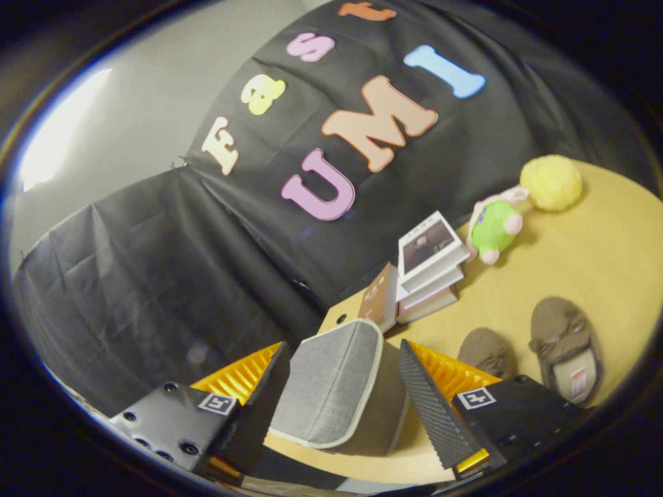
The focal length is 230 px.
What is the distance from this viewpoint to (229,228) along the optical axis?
110.7 cm

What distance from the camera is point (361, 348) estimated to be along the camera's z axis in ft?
1.006

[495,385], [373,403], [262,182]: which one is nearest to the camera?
[495,385]

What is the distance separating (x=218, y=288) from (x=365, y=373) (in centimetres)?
84.8

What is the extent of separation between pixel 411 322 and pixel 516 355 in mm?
296

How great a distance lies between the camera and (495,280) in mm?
382

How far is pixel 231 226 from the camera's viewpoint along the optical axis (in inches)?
43.97

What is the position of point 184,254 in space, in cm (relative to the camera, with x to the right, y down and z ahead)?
(-69.0, 2.3, 89.9)

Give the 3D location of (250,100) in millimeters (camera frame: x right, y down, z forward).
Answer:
(-419, -852, 843)

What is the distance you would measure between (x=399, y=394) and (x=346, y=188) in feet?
2.811

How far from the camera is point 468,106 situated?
0.540 m

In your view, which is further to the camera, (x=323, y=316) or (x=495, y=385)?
(x=323, y=316)

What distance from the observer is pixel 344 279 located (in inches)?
45.85

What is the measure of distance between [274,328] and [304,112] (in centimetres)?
109.6

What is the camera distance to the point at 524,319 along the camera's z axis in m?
0.253

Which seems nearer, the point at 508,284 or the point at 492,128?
the point at 508,284

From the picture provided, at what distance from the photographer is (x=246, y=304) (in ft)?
3.108

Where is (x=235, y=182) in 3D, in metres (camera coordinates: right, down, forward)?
(-0.538, -0.422, 1.134)

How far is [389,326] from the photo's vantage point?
47.6 cm

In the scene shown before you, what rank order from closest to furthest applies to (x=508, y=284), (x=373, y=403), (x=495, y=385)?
(x=495, y=385), (x=373, y=403), (x=508, y=284)

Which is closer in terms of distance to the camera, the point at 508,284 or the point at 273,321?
the point at 508,284

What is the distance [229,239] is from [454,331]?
3.543 ft

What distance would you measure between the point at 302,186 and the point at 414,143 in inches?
20.97
